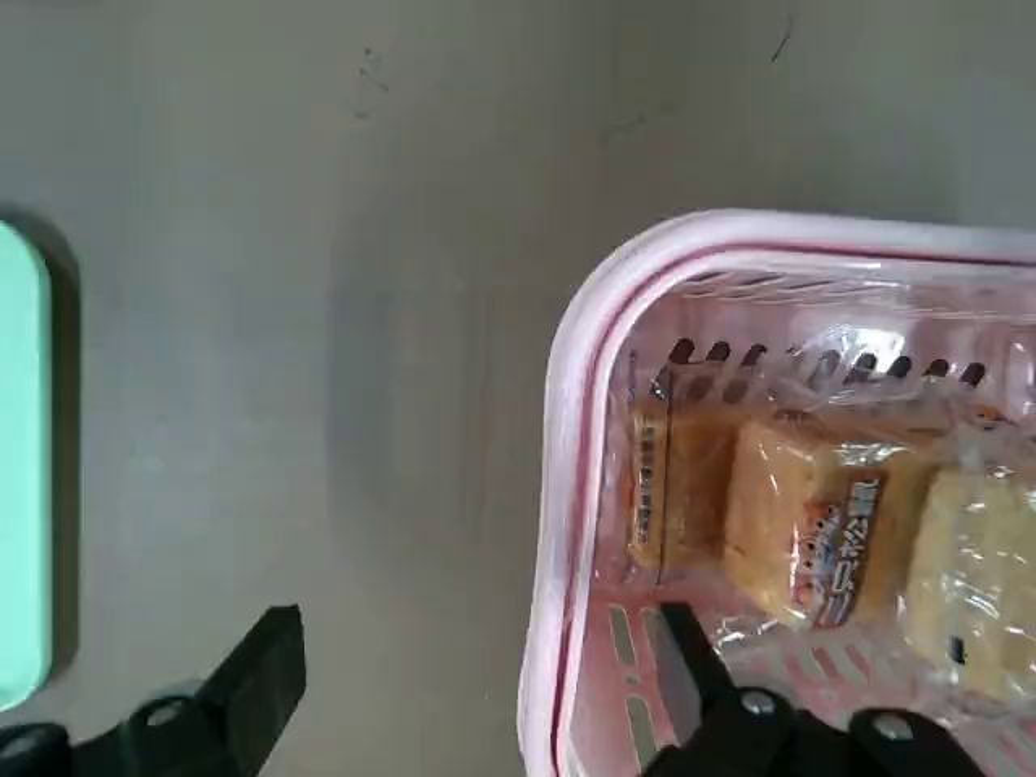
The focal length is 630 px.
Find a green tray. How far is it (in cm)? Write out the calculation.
Position in the image: (26, 543)
Opposite edges: (25, 242), (25, 698)
Size in the image = 698 − 242 = 456 px
Actual size ≈ 24.8 cm
Depth = focal length × actual size ÷ size in the image = 630 × 24.8 ÷ 456 = 34.3 cm
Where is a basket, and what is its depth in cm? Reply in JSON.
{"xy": [742, 259], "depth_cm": 15.6}
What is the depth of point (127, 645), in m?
0.34
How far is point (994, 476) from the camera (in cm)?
20.4
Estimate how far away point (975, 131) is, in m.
0.29
